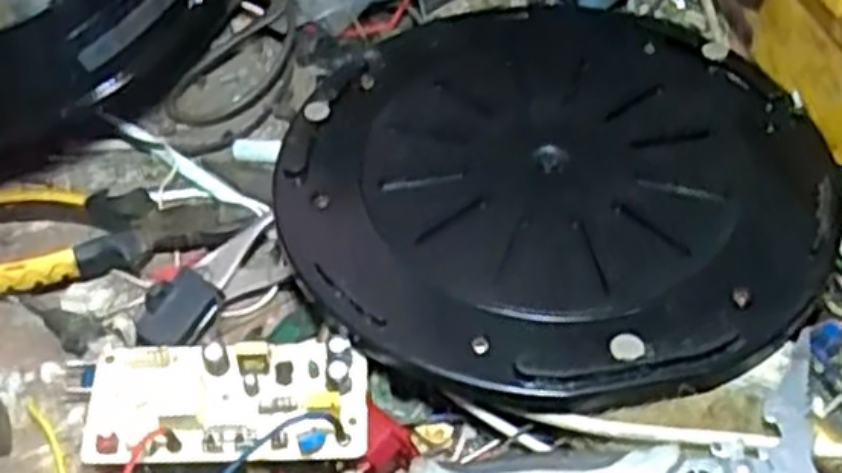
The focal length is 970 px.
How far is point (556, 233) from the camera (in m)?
0.443
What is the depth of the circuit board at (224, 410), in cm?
39.0
